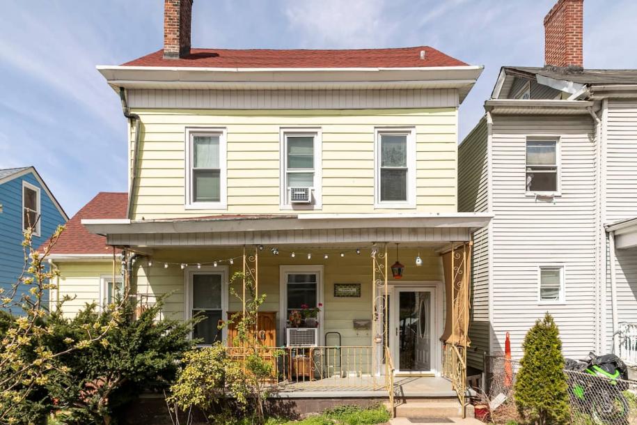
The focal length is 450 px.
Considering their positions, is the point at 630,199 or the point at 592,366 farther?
the point at 630,199

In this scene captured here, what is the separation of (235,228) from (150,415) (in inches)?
148

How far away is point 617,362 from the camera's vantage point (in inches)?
331

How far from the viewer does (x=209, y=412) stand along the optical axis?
8180 millimetres

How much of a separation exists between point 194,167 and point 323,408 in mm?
5501

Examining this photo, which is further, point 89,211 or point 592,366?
point 89,211

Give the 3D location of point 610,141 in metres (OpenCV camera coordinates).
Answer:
(6.56, -1.60, 10.13)

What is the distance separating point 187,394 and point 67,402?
73.1 inches

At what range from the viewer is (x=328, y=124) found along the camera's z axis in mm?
9672

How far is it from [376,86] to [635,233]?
6165mm

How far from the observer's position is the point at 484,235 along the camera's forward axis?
10445 mm

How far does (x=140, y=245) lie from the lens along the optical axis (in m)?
8.68

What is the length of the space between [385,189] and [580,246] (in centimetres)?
471

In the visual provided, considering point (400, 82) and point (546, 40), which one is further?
point (546, 40)

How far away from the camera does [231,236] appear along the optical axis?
28.5 ft

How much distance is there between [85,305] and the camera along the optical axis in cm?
766

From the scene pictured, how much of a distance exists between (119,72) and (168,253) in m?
3.96

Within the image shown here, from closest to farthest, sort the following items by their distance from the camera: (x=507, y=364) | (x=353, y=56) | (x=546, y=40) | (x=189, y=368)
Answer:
(x=189, y=368) < (x=507, y=364) < (x=353, y=56) < (x=546, y=40)

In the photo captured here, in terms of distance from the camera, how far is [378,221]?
27.9 feet

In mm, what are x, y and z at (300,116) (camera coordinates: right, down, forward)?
(-389, -2071, 9680)

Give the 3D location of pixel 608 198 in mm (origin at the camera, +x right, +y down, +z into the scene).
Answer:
(6483, -319, 10062)

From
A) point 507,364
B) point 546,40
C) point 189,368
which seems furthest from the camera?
point 546,40

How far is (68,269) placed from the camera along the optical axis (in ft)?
39.3
